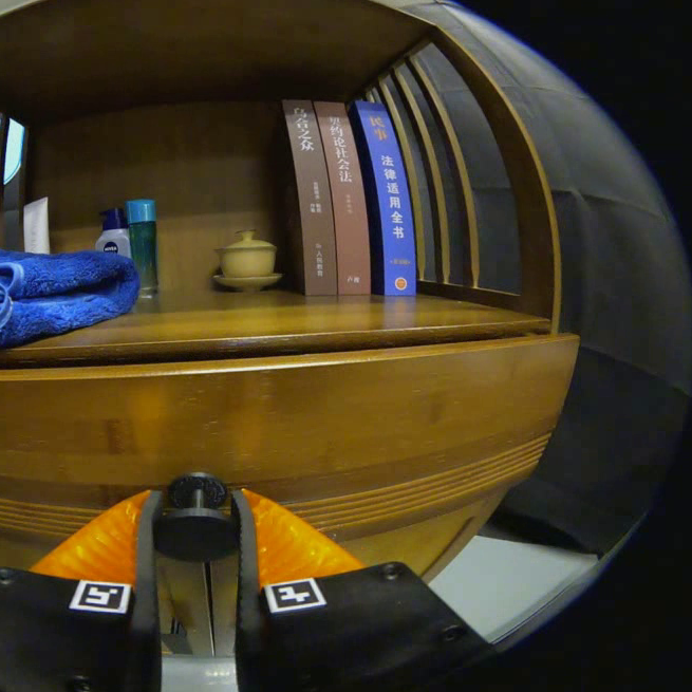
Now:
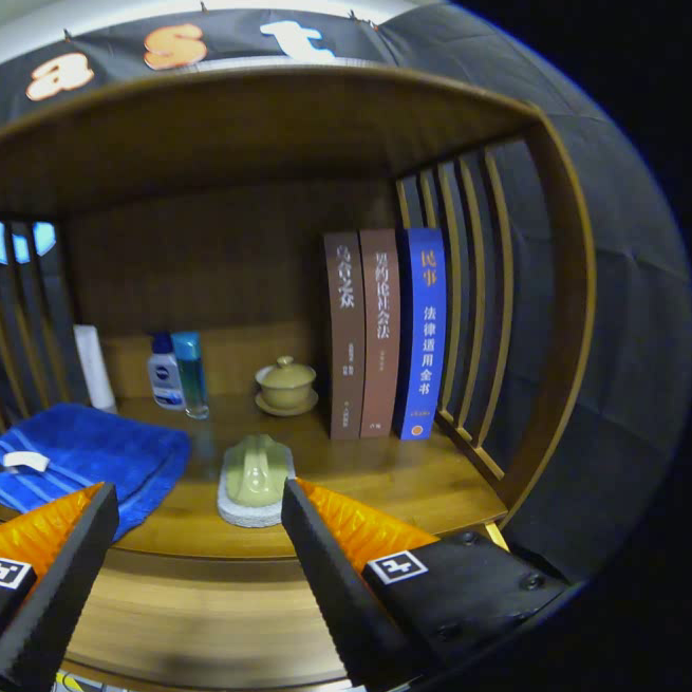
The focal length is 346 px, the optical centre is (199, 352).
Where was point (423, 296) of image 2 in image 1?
[377, 147]
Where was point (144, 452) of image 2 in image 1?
[82, 261]
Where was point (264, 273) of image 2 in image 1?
[223, 168]
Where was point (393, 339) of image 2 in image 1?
[357, 184]
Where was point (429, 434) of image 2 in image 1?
[415, 290]
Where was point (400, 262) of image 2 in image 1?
[352, 123]
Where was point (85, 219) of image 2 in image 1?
[54, 127]
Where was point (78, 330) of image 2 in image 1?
[28, 207]
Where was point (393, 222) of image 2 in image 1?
hidden
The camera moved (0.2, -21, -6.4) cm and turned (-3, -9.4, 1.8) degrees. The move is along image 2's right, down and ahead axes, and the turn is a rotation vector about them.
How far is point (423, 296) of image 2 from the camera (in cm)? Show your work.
Same point in image 1: (377, 147)
Lens distortion: too large to triangulate
Depth by eye: about 28.4 cm
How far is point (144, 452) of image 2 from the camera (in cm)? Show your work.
Same point in image 1: (82, 261)
Lens distortion: too large to triangulate
Depth by eye: about 33.1 cm
